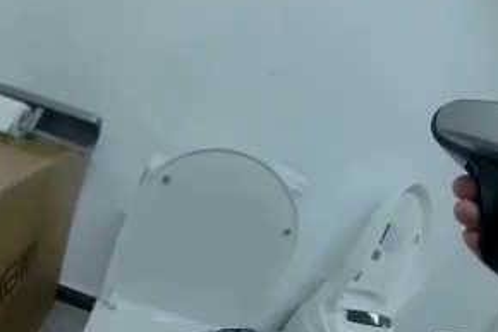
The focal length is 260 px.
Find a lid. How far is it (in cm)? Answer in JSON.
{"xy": [208, 238], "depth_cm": 52.0}
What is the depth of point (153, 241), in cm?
49.9
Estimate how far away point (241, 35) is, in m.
0.66
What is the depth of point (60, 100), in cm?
64.0
